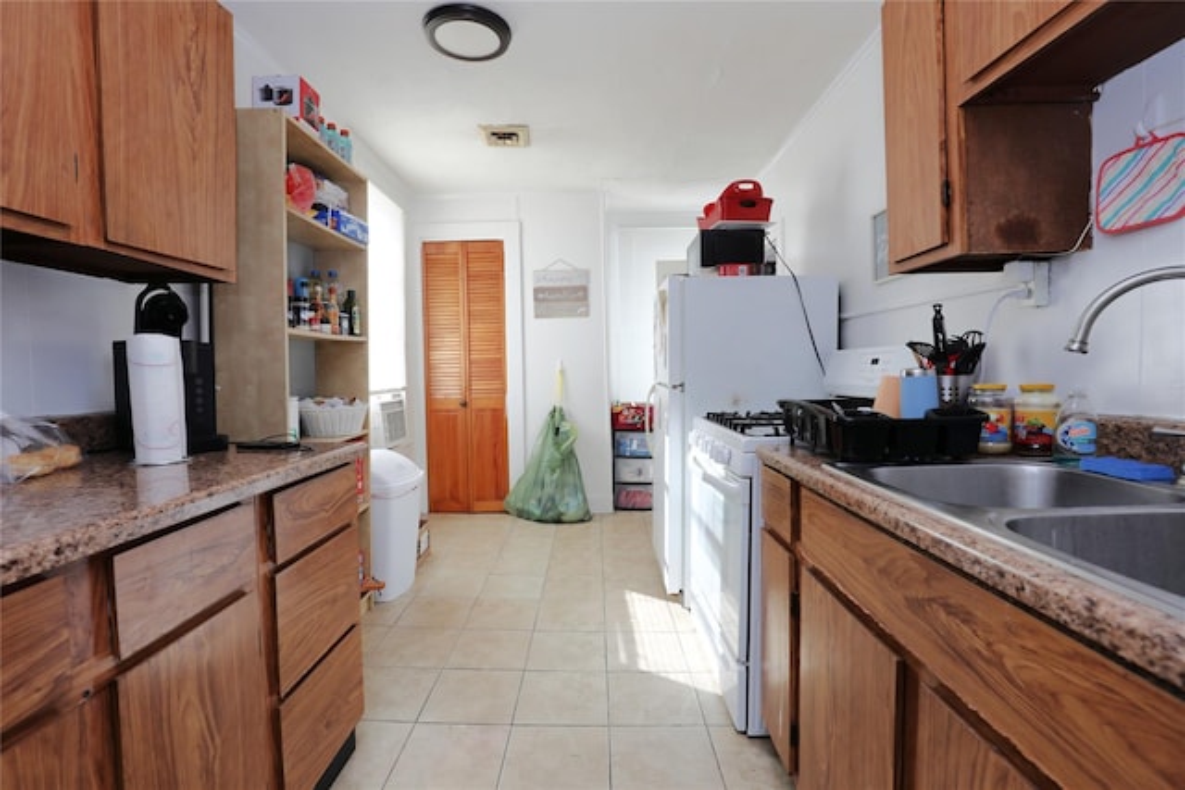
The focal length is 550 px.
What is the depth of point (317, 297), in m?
2.217
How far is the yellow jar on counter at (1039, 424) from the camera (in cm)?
133.3
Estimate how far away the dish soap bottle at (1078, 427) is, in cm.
124.1
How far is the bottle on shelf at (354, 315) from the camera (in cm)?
243.8
